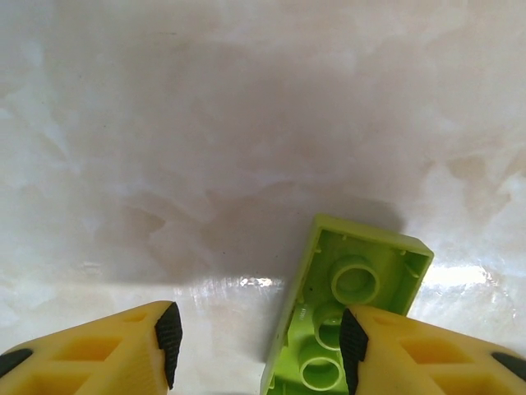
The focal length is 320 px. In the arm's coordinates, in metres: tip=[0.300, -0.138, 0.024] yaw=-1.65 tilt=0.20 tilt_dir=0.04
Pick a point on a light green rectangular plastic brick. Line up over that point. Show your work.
Light green rectangular plastic brick: at (316, 282)
Going straight down, the gripper lands at: (261, 294)
Error right in the image: about 0.016 m
Error up in the image: about 0.010 m
Image right, in the arm's axes = (cos(yaw), sin(yaw)) = (cos(-1.65), sin(-1.65)) = (-0.079, -0.997)
Image up, in the arm's axes = (-sin(yaw), cos(yaw)) = (0.997, -0.079)
Move = error right * image right + error up * image up = 0.016 * (-0.079, -0.997) + 0.010 * (0.997, -0.079) = (0.009, -0.017) m
Goal = tip + move = (0.300, -0.138) + (0.009, -0.017) = (0.309, -0.155) m
Distance to move = sqrt(0.009^2 + (-0.017)^2) = 0.019 m
Lined up before the move (within 0.02 m)? 0.019 < 0.02, so yes
